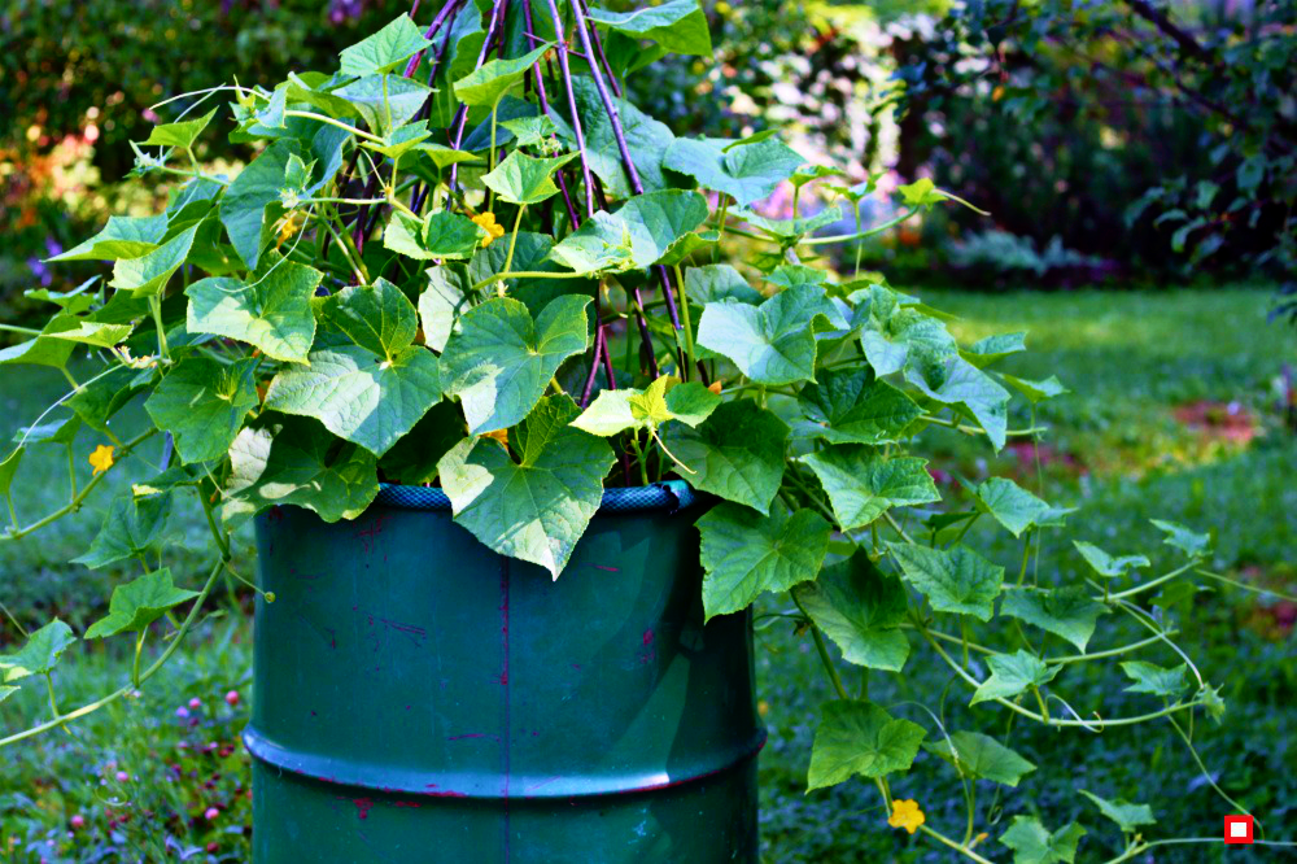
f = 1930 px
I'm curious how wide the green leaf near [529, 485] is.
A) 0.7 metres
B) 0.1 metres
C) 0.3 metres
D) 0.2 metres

D) 0.2 metres

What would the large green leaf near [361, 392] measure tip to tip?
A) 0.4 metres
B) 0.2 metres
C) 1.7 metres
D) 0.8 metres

B) 0.2 metres

